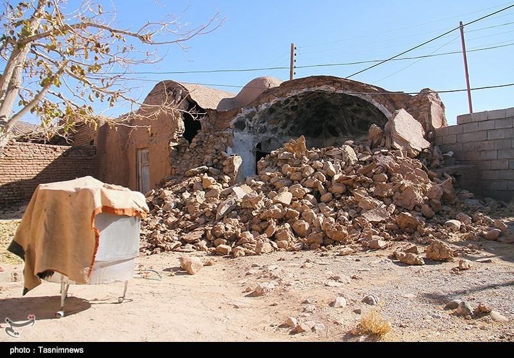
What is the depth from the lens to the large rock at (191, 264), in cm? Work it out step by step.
Edge pixels: (179, 264), (203, 264)
Actual size across the view ≈ 34.2 cm
Apparent size = 203 - 179 = 24 px
Focal length ≈ 380 px
Distance from the camera = focal length * actual size / apparent size = 380 * 34.2 / 24 = 541.5 cm
